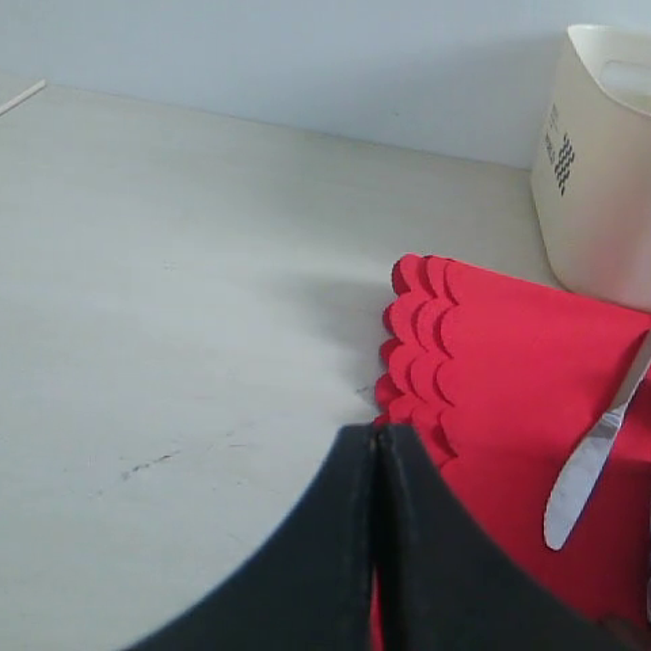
the knife at [601, 456] left-right relation to gripper: Right.
measured depth of the knife at [601, 456]: 14 in.
